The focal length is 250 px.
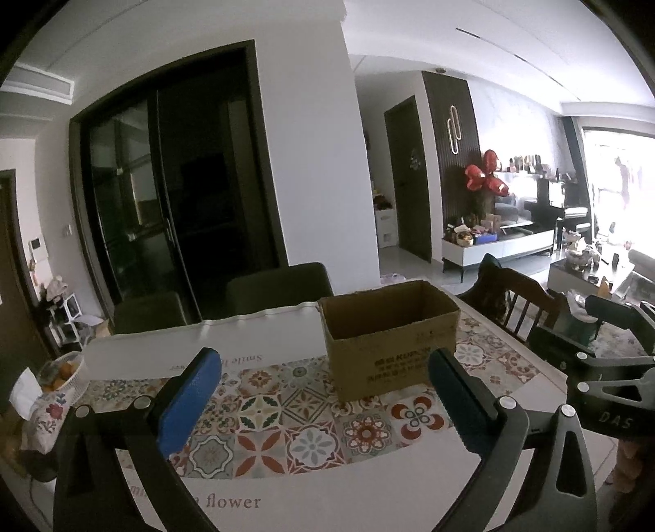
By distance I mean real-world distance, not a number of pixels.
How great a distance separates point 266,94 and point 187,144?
0.63 m

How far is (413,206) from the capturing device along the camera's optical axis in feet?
10.28

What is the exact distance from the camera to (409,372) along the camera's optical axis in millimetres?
416

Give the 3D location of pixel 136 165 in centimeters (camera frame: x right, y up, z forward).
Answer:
(-130.2, 78.5, 125.4)

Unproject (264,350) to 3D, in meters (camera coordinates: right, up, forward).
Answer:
(-0.155, -0.188, 0.618)

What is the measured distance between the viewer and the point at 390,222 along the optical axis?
3.71 m

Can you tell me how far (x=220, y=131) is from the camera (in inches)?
54.13

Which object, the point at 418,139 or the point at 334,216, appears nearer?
the point at 334,216

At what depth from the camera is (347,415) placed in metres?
0.40

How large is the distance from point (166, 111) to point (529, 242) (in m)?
3.92

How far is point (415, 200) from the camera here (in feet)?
10.04

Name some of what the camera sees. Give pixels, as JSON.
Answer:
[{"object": "floral tissue holder", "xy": [45, 409]}]

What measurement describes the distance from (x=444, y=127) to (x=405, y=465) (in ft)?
9.48

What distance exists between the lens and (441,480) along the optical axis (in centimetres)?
24.0

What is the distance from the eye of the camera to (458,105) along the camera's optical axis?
2.03 m

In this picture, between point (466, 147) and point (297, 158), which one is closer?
point (297, 158)

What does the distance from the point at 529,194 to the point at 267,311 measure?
12.215 ft
